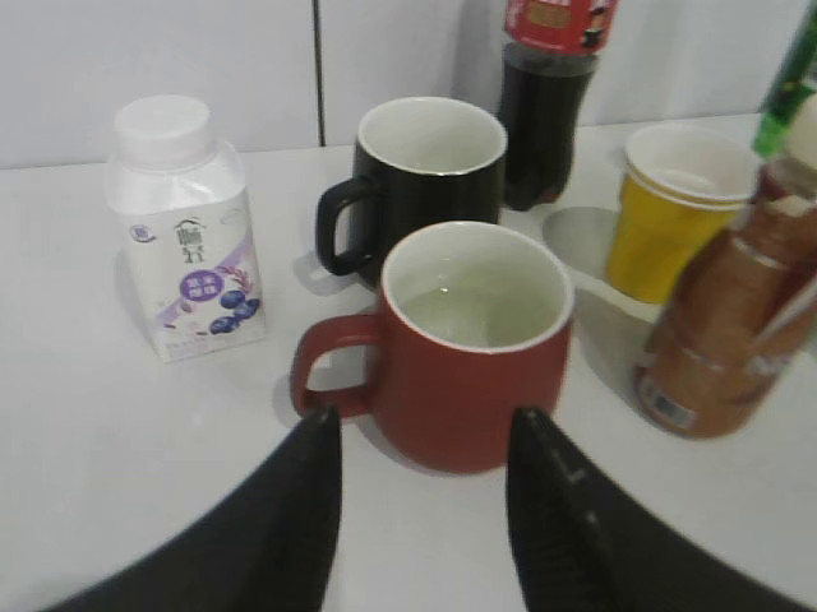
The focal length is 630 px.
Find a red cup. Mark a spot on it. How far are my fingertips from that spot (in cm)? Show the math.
Where the fingertips would meet: pixel (420, 449), depth ≈ 12.0 cm
Red cup: pixel (466, 332), depth ≈ 28.7 cm
Forward = object depth - fingertip depth = 28.7 - 12.0 = 16.7 cm
Right of the fingertips ≈ 2.4 cm
Down from the fingertips ≈ -1.0 cm
Straight-line distance = √(forward² + right² + down²) = √(16.7² + 2.4² + (-1.0)²) = 16.9 cm
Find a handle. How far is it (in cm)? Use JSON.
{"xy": [355, 330], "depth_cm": 24.8}
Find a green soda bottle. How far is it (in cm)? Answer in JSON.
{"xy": [795, 83], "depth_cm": 32.9}
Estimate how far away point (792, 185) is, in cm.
22.1
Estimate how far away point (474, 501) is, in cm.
26.9
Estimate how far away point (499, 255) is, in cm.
28.0
